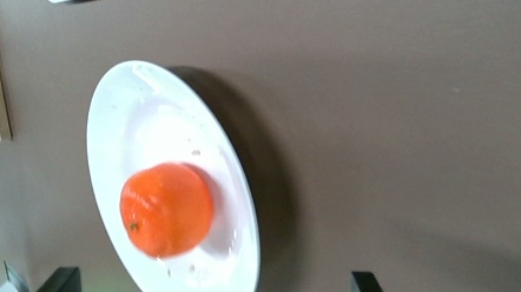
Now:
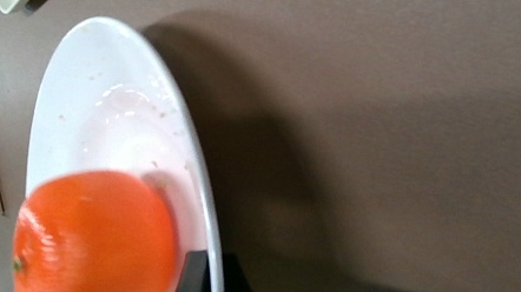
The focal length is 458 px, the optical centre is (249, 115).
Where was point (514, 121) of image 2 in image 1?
[347, 144]
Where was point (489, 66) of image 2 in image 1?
[342, 121]
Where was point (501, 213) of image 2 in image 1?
[340, 178]
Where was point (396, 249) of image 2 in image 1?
[301, 188]
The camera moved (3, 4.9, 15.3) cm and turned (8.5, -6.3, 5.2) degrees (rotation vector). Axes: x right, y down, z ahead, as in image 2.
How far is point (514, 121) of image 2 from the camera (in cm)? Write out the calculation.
Match in image 1: (347, 144)
Lens distortion: small
Corrected for the turn = (347, 144) rotated by (-8.5, 6.3, -5.2) degrees = (409, 203)
Disparity in x = 409 - 514 = -105 px
Pixels from centre = 409 - 249 = 160 px
Depth = (focal length * move right - pixels from centre * move ahead) / disparity = (458 * 3 - 160 * 15.3) / (-105) = (1374 - 2448) / (-105) = -1074 / (-105) = 10.2 cm
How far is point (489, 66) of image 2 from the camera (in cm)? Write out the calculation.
Match in image 1: (342, 121)
Lens distortion: small
Corrected for the turn = (342, 121) rotated by (-8.5, 6.3, -5.2) degrees = (401, 180)
Disparity in y = 180 - 66 = 114 px
Pixels from centre = 180 - 115 = 65 px
Depth = (focal length * move down - pixels from centre * move ahead) / disparity = (458 * 4.9 - 65 * 15.3) / 114 = (2244.2 - 994.5) / 114 = 1249.7 / 114 = 11.0 cm
